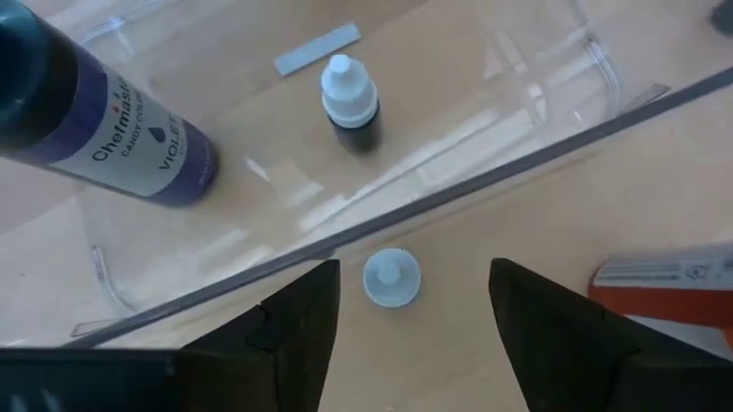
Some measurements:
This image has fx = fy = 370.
1. Which is nearer the gripper, the purple-capped bottle near [85, 127] or the small bottle near [349, 96]?
the small bottle
